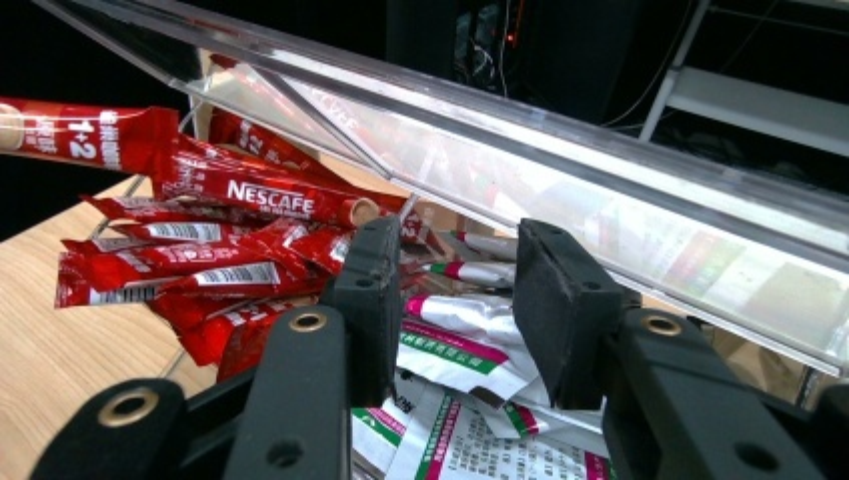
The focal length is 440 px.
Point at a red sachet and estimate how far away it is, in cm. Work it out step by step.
Position in the image: (107, 137)
Edges: (85, 165), (89, 107)
Apparent size = sqrt((89 - 85)**2 + (165 - 107)**2) = 58 px
True size ~ 2.0 cm
Distance from the camera = focal length * true size / apparent size = 440 * 2.0 / 58 = 15.2 cm
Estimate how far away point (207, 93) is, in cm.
20.0
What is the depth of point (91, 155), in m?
0.150
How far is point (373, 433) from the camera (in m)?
0.144
